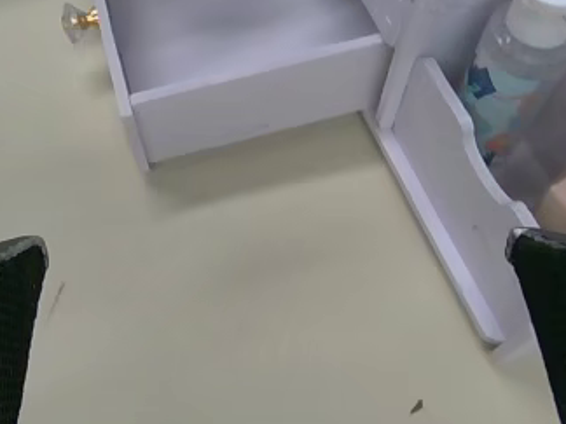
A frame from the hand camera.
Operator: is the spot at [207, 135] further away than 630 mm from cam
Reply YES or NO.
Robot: NO
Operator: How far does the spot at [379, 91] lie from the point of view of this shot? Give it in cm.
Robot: approximately 31 cm
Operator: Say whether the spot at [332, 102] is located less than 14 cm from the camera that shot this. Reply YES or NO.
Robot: NO
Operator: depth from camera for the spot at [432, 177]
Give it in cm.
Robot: approximately 29 cm
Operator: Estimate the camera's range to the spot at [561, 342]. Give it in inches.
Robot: approximately 4 in
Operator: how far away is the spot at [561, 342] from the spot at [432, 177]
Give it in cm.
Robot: approximately 20 cm
